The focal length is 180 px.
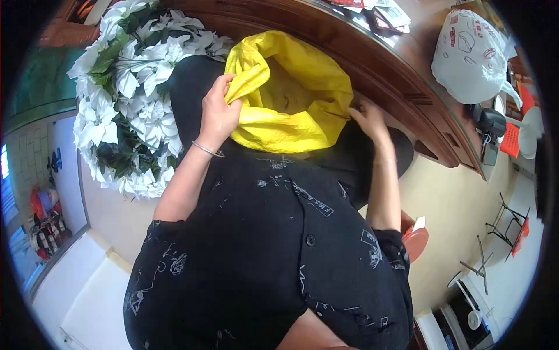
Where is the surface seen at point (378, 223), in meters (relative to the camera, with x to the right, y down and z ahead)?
(0.217, 0.097, 0.330)

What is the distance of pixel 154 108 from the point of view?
40.3 cm

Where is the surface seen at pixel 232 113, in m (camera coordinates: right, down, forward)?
(-0.074, -0.106, 0.279)

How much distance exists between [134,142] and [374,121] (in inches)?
28.22

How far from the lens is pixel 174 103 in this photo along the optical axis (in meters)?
0.33

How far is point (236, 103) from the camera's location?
0.29m

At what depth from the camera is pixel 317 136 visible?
1.472 ft

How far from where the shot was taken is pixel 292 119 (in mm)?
365

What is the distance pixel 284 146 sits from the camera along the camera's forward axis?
0.42m

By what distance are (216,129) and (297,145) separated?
235 millimetres

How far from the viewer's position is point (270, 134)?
372 millimetres

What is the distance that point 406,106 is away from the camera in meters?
0.43

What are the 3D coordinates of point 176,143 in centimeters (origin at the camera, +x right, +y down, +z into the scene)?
(-34.2, -11.9, 53.2)

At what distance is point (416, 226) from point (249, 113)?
79.9cm

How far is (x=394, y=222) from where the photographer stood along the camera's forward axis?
31.1cm
